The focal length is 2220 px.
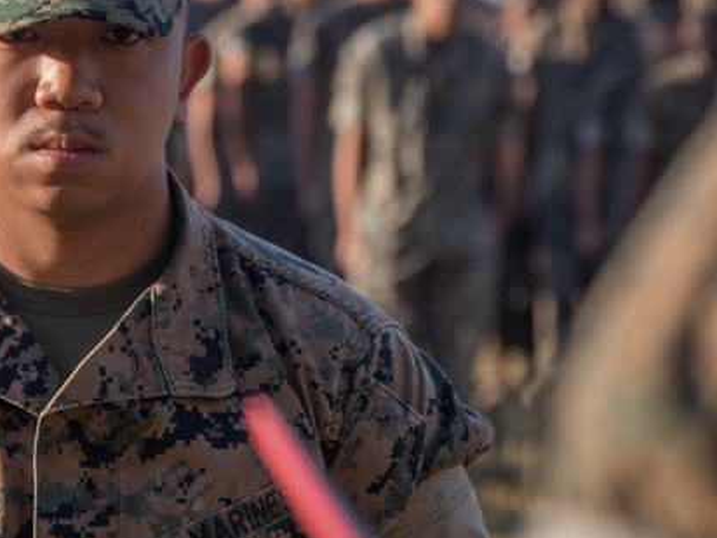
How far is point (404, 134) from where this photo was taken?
382 inches

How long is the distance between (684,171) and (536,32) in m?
13.0

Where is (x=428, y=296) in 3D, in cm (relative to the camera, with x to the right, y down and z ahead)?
(31, 12, 971)

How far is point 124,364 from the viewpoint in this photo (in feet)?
7.95

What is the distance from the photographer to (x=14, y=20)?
2.52 m

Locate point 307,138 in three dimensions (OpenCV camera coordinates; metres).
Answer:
(-0.25, -0.65, 11.04)

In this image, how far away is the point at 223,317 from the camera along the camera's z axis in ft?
8.16

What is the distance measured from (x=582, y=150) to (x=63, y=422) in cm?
1006

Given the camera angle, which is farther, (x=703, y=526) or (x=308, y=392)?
(x=308, y=392)

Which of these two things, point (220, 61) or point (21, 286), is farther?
point (220, 61)

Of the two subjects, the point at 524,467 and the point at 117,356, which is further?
the point at 524,467

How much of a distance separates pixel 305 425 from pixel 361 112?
7.49 metres

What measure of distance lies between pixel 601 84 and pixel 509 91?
9.22 feet

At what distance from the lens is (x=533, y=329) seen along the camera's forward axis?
1302cm

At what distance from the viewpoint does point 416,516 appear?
2505 mm

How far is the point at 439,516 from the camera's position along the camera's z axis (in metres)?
2.52

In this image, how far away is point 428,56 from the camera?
32.0 ft

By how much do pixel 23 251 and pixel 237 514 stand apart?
402 millimetres

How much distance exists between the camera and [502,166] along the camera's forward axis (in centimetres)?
1003

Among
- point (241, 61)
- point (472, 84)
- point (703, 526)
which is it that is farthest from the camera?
point (241, 61)

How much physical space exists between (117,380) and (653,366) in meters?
1.69

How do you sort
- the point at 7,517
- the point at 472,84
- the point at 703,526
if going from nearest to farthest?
the point at 703,526 → the point at 7,517 → the point at 472,84

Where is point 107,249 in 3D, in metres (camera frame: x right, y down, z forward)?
(-0.29, -0.02, 2.56)
